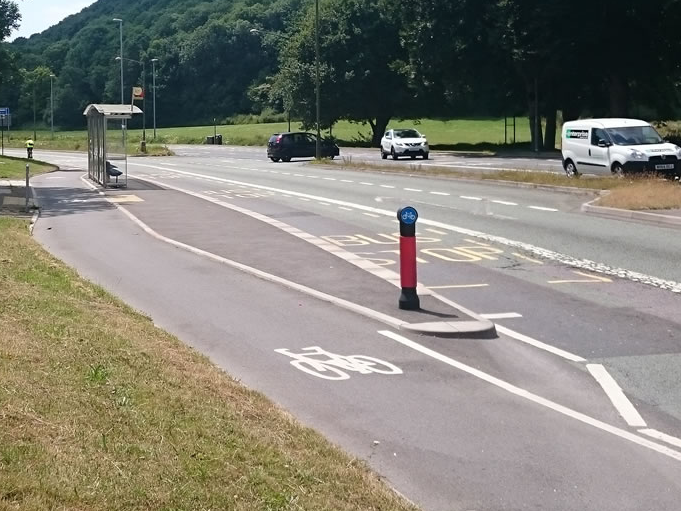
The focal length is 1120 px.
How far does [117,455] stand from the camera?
226 inches

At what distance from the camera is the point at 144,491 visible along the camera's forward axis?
5.22m

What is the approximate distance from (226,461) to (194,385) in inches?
77.1

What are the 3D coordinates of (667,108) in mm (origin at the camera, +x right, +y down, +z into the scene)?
(20919, -9402, 71099)

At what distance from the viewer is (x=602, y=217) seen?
74.3 ft

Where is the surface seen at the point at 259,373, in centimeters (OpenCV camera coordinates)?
(-67, 98, 933)

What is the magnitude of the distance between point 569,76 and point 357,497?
186ft

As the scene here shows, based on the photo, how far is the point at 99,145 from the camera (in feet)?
125

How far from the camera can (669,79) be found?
6302 centimetres

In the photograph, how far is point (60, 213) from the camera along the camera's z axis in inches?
1012

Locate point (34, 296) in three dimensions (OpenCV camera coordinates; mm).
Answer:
(-2968, 397, 10889)

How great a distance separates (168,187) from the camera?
36.1 m

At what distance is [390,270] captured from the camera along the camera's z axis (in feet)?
50.7

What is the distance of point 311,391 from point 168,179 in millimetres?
34568

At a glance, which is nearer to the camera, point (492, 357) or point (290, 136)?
point (492, 357)

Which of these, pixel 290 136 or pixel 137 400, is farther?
pixel 290 136

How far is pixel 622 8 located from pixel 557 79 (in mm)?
6365

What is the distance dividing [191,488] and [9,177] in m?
39.0

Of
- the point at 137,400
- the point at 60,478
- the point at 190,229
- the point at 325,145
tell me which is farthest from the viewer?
the point at 325,145

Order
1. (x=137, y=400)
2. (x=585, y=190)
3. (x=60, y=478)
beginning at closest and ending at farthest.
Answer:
(x=60, y=478) → (x=137, y=400) → (x=585, y=190)

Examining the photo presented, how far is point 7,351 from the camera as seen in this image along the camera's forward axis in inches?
306

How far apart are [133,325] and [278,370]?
1.61 metres

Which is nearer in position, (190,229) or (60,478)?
(60,478)
